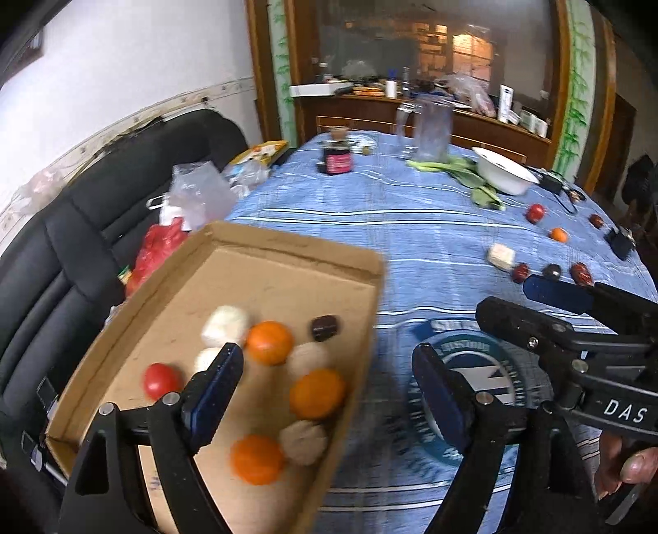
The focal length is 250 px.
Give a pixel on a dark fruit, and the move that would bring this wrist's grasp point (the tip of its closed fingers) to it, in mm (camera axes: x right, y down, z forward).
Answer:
[326, 327], offset (-1, 5, 66)

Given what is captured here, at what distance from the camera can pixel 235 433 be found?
14.2 centimetres

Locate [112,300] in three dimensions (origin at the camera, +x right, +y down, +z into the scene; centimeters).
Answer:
(-74.5, 8.3, 63.4)

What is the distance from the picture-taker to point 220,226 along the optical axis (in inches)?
10.43

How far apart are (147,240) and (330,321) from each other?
1.851ft

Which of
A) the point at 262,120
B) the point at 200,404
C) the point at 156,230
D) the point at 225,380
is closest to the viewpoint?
the point at 200,404

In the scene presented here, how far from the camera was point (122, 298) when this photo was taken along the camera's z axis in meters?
0.665

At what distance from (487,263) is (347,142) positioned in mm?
318

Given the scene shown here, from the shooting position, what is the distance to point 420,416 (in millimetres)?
158

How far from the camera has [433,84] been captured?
830 millimetres

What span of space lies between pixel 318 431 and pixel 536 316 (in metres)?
0.134

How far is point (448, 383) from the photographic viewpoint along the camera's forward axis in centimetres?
8.0

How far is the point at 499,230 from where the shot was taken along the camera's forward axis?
0.925ft

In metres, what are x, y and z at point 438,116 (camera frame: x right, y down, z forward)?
(0.212, -0.309, 0.383)

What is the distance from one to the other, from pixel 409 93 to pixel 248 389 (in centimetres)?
124.2

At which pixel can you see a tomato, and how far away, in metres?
(161,380), 0.141 metres

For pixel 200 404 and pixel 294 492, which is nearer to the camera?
pixel 200 404

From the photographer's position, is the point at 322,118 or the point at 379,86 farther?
the point at 322,118

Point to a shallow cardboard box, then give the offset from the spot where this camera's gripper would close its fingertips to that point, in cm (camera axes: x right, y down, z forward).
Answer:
(288, 250), offset (-4.1, -6.1, 12.6)

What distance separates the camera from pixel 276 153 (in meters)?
1.058
